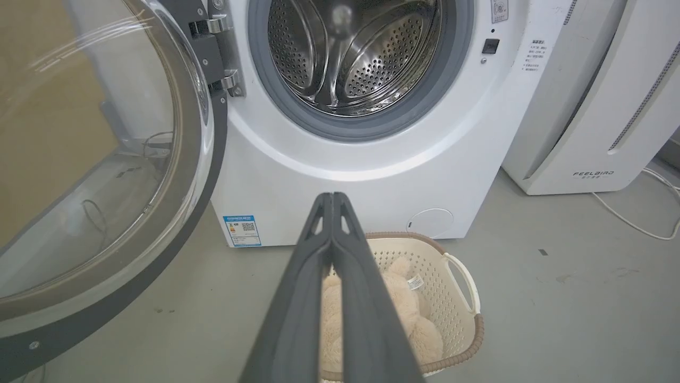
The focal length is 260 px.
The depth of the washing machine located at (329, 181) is 20.8 in.
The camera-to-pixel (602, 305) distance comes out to 21.6 in.
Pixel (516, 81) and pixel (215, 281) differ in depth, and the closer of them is pixel (516, 81).
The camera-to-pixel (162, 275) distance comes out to 24.6 in.
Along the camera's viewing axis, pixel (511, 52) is 15.7 in out.
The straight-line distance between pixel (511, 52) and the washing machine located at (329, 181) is 14.9 in.
